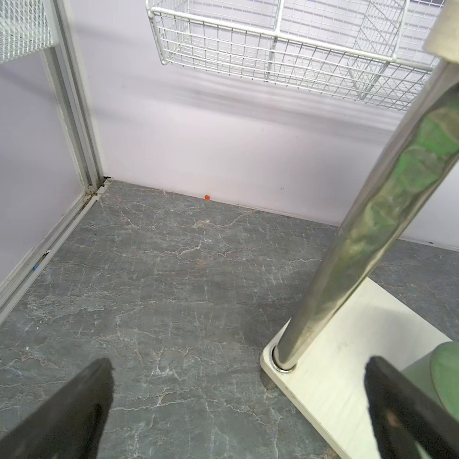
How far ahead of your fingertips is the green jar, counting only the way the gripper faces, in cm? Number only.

6.9

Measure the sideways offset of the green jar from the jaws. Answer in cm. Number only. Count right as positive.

+17.8

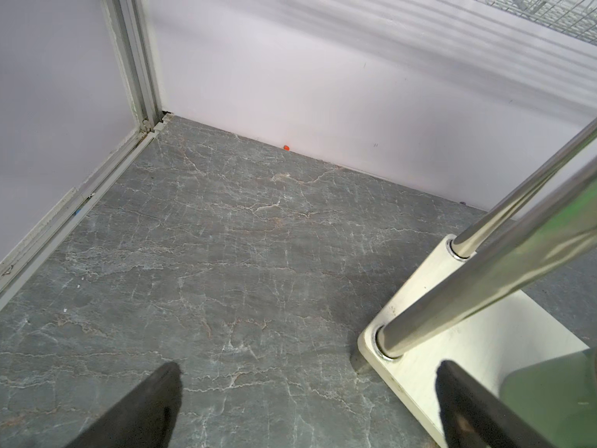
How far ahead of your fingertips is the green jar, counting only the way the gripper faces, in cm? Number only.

3.8

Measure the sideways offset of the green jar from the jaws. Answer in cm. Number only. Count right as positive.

+18.2

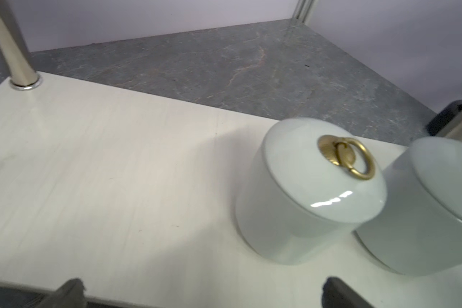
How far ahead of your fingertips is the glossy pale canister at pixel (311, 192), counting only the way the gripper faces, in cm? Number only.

4.3

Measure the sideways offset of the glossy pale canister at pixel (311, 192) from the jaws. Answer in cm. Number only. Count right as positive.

+5.9

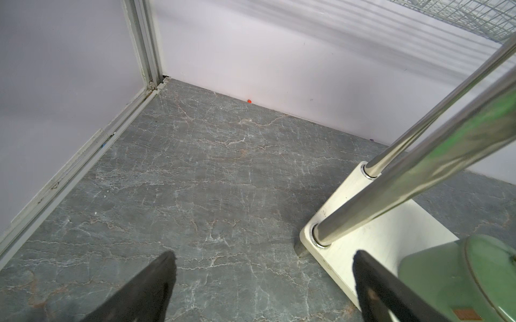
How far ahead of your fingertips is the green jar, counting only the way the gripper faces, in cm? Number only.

3.9

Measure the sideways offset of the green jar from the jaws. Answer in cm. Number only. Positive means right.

+18.4

